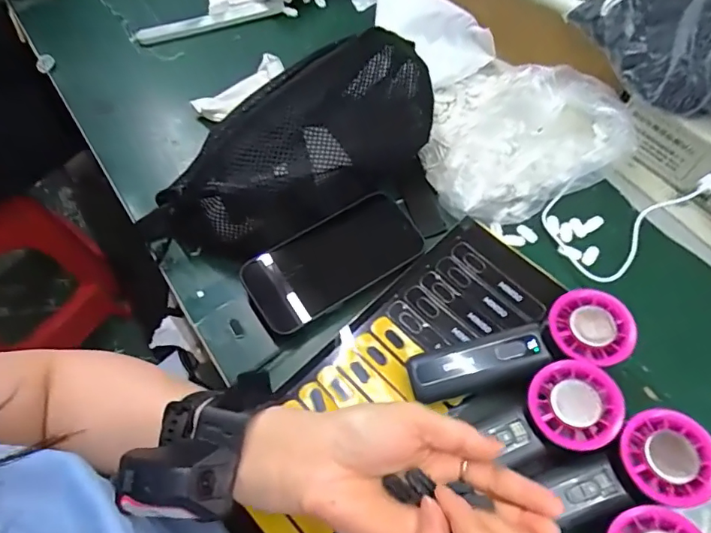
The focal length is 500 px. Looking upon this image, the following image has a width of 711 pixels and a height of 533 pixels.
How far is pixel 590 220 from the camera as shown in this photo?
17.89 inches

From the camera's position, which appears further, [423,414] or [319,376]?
[319,376]

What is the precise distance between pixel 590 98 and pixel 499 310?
0.751ft

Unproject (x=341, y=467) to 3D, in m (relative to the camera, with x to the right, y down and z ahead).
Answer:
(-0.007, 0.101, 0.250)

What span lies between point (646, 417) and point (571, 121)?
28.0cm

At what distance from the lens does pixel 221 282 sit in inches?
17.22

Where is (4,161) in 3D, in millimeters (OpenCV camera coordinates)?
(-794, -236, 1148)

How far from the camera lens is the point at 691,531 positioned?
0.282 meters

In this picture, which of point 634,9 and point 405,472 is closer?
point 405,472

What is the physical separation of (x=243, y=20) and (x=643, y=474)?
60.9 centimetres

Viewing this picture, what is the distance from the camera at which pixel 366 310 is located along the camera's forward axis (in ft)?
1.360

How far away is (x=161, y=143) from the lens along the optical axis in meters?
0.770

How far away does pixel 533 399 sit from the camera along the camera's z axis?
0.331 metres

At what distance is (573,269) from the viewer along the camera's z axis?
43.1cm

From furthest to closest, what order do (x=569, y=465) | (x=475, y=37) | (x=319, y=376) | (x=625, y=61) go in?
(x=475, y=37), (x=625, y=61), (x=319, y=376), (x=569, y=465)

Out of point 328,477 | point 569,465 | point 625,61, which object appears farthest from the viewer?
point 625,61

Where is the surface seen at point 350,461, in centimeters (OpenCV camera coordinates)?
(-0.3, 9.9, 25.1)

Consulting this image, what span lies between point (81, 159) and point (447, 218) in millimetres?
1235

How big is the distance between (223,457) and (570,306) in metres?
0.257

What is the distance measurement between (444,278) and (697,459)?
0.696 feet

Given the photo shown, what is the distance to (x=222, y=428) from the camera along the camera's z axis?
27.4cm

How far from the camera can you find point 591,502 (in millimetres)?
304

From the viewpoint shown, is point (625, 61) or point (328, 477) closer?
point (328, 477)
